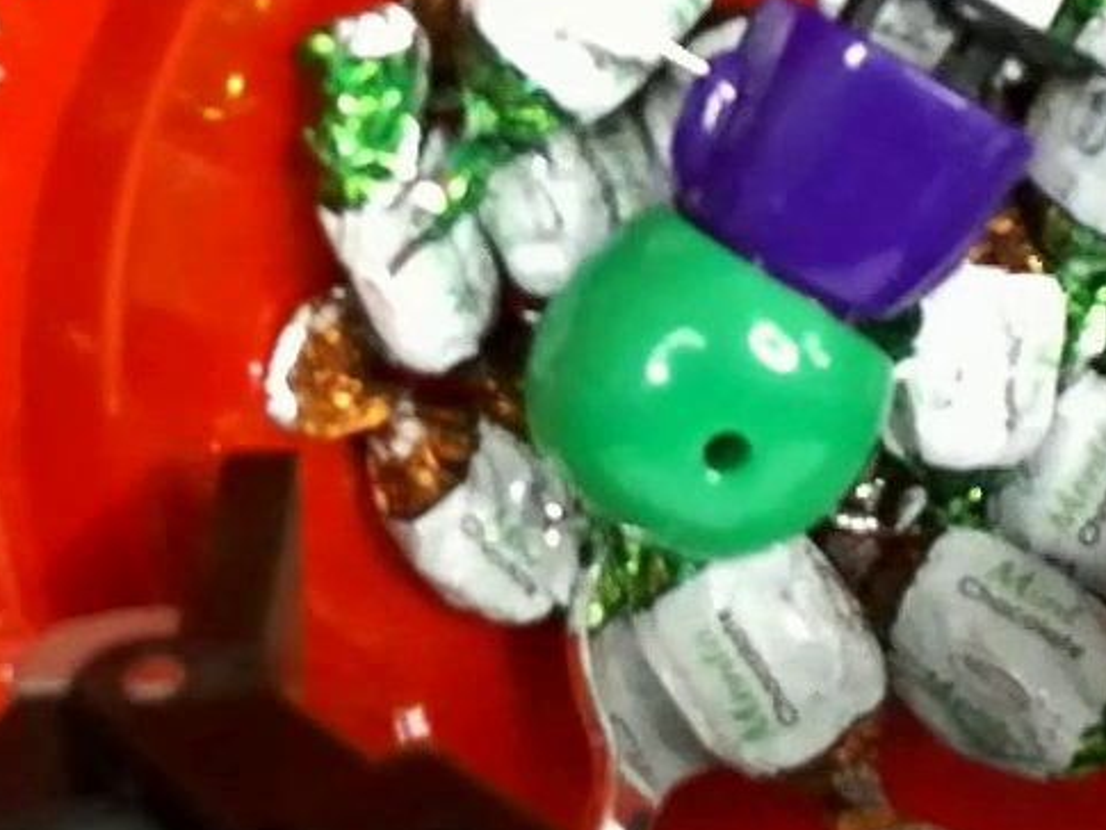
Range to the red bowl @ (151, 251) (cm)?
15.4 centimetres
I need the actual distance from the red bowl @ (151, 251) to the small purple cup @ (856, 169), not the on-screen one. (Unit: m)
0.064 metres
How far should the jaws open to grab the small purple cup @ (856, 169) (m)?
0.029 metres
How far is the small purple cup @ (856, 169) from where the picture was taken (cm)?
14.5 centimetres
